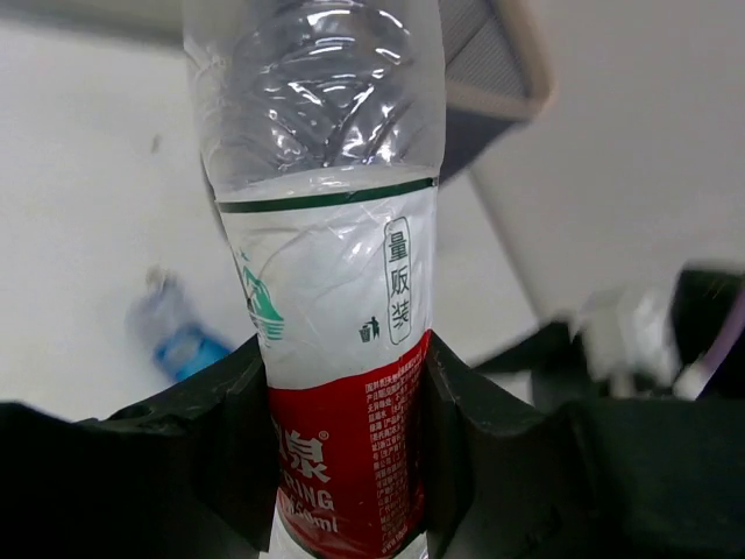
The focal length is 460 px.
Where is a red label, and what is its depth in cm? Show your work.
Location: (350, 500)
Edge pixels: (279, 445), (419, 445)
Span in the image = 419 - 279 = 140 px
Physical span ≈ 3.4 cm
Distance = focal length × physical span / span in the image = 460 × 3.4 / 140 = 11.2 cm
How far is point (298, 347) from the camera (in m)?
0.095
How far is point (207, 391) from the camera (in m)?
0.088
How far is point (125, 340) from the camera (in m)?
0.419
